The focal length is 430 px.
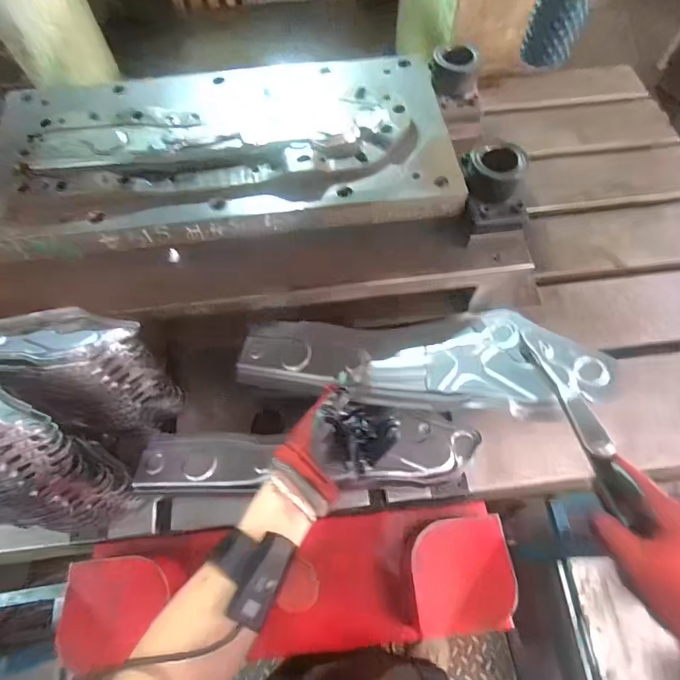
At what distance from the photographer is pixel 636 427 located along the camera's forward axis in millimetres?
619

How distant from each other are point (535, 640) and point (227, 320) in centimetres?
135.4

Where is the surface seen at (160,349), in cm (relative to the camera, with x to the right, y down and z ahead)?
(-24.5, 1.3, 58.8)

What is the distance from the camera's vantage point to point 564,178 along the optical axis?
85.0cm

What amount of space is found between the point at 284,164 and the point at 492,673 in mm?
1307

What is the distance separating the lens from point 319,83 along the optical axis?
0.631m

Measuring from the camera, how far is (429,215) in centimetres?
56.5

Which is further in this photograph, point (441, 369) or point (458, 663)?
point (458, 663)

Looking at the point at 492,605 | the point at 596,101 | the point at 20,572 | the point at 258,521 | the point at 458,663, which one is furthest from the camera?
the point at 20,572

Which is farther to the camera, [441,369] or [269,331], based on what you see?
[269,331]

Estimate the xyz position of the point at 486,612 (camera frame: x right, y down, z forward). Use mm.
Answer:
(167, 310, 489)

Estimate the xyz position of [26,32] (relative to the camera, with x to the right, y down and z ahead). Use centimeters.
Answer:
(-64.1, -62.9, 87.9)

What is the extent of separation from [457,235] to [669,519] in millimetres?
391

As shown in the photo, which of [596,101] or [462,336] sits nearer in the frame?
[462,336]

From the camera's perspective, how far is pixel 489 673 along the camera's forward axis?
111.2 cm

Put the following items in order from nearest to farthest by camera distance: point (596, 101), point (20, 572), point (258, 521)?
point (258, 521) < point (596, 101) < point (20, 572)

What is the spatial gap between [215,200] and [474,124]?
416 mm

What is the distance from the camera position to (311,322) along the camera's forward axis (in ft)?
1.936

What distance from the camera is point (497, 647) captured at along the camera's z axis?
1.134m

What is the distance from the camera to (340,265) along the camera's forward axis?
0.581 m

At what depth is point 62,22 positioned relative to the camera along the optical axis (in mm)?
999

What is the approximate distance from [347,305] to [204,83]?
1.336ft

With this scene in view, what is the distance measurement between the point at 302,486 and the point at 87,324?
350mm
